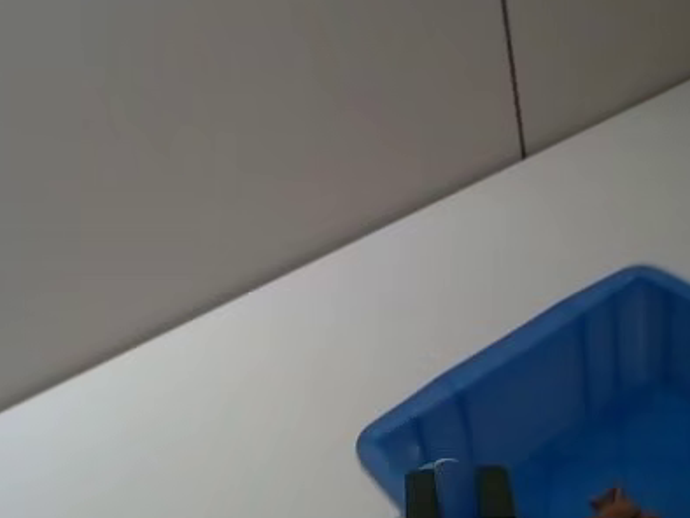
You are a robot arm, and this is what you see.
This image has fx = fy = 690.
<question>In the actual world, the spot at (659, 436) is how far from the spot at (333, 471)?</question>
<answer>167mm.</answer>
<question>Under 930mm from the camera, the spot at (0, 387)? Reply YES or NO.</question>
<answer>YES.</answer>
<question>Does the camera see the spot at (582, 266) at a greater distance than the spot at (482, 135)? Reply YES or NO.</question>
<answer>NO.</answer>
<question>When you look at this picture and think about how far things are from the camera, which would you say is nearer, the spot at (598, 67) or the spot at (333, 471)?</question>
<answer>The spot at (333, 471).</answer>
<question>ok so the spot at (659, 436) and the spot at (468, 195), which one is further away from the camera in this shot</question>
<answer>The spot at (468, 195).</answer>
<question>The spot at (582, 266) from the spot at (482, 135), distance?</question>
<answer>191mm.</answer>
